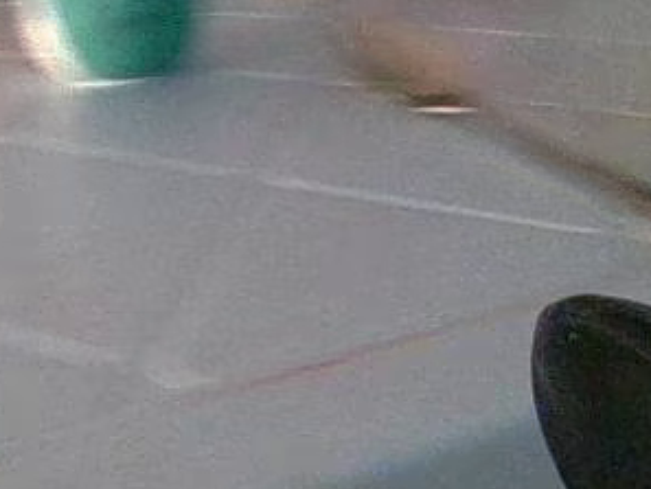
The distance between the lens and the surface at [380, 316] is 21 cm.
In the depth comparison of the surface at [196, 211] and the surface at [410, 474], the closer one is the surface at [410, 474].
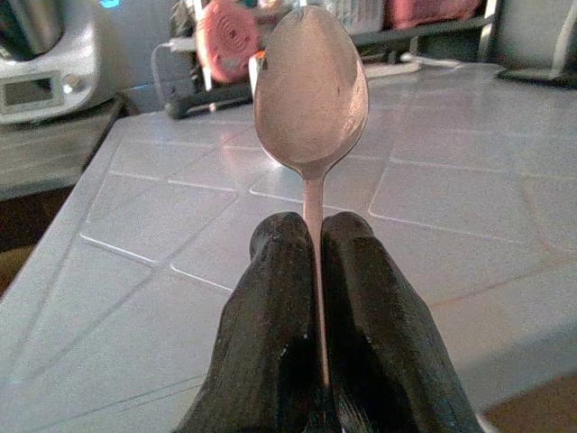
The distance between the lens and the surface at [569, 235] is 20 cm.
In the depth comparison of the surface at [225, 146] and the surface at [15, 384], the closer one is the surface at [15, 384].
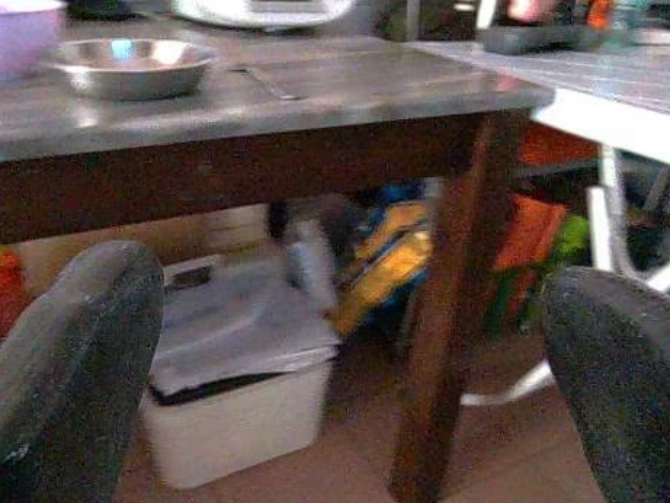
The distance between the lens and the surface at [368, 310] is 110 cm.
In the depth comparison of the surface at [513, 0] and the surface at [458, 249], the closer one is the surface at [458, 249].
